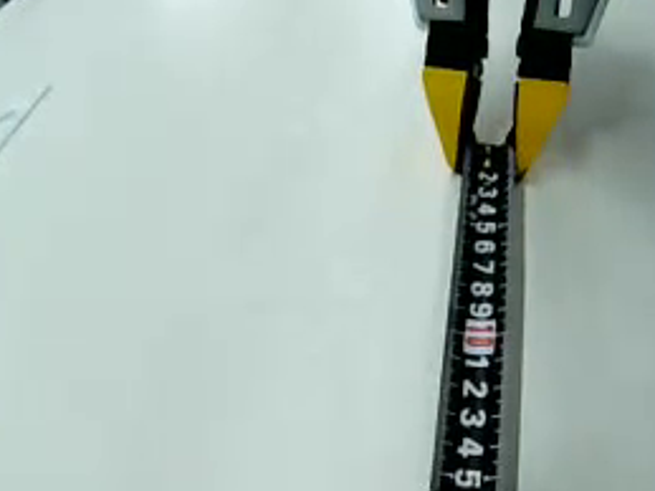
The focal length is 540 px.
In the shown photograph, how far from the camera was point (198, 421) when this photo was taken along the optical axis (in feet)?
0.636

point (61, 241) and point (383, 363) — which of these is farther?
point (61, 241)

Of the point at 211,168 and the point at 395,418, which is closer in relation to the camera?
the point at 395,418

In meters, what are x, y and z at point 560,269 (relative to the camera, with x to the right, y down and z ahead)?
(0.092, 0.008, 0.201)

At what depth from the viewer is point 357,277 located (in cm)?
22.0

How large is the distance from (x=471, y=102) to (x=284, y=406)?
15.3cm

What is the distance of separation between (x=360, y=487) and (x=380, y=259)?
0.313 ft

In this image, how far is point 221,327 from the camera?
0.220 metres

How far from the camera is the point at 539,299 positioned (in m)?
0.194

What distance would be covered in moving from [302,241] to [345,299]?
1.58 inches

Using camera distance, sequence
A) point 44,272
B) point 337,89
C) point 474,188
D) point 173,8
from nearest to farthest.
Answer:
point 474,188, point 44,272, point 337,89, point 173,8

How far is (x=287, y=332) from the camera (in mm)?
210

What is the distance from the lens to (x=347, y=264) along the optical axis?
0.226m

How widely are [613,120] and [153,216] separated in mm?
251

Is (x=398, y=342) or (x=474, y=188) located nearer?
(x=398, y=342)

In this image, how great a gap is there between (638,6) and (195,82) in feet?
1.132

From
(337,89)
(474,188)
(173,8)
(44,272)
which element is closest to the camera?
(474,188)

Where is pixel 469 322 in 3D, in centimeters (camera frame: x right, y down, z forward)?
(5.1, 2.7, 18.7)

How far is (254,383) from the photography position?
19.9cm

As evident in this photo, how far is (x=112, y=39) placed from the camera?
1.668 ft

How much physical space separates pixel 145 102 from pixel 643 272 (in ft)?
1.124

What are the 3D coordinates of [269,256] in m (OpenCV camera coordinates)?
(-0.026, 0.004, 0.239)

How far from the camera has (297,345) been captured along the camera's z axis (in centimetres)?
20.5
